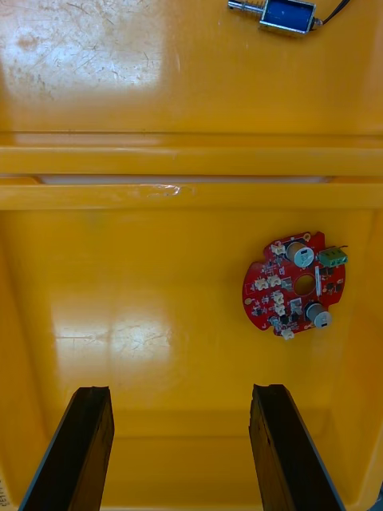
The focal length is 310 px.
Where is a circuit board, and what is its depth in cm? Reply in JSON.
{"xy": [275, 291], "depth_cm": 25.6}
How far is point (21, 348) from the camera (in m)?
0.288
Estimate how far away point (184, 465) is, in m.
0.319
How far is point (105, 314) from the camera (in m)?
0.280
